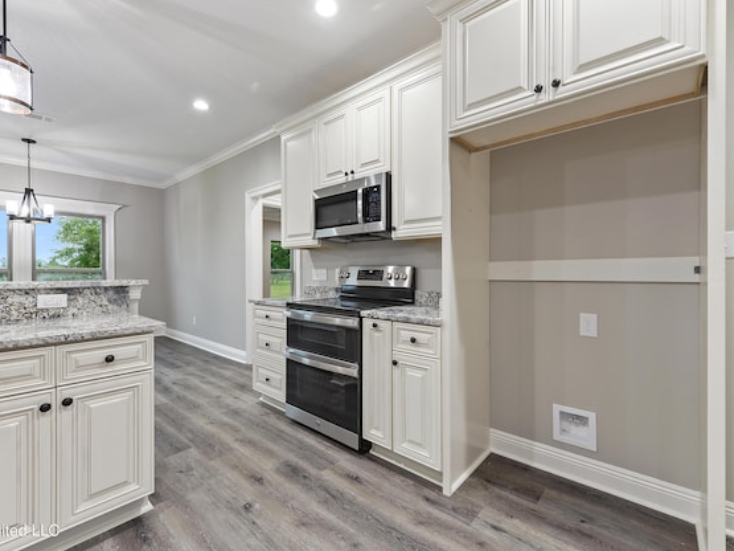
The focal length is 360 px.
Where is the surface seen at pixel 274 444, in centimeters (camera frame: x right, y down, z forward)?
(-64, 116, 249)

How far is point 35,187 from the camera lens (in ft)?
17.1

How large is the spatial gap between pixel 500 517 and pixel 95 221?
6735 mm

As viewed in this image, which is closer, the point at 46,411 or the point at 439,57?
the point at 46,411

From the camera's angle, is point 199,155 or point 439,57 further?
point 199,155

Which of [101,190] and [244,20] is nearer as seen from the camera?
[244,20]

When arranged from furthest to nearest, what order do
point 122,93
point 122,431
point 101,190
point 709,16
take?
point 101,190 > point 122,93 > point 122,431 > point 709,16

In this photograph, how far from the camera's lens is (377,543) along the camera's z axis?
1.60m

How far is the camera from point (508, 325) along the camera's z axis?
2273mm

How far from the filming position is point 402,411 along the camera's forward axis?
2.11 metres

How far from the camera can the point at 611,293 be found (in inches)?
75.7

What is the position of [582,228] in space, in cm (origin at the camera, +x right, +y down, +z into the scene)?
(119, -26, 199)

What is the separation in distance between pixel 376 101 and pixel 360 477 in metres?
2.43

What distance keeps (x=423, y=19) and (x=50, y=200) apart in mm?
5867

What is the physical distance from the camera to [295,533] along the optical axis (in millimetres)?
1667

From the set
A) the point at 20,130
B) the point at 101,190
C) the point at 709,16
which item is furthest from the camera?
the point at 101,190

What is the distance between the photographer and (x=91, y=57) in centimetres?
273

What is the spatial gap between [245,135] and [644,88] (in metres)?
3.94

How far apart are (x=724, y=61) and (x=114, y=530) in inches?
120

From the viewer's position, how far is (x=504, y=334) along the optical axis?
2291mm

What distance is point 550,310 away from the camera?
2.12 metres

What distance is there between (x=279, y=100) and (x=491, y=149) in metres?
2.19

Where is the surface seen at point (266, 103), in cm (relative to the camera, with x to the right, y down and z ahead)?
(-96, -164, 346)
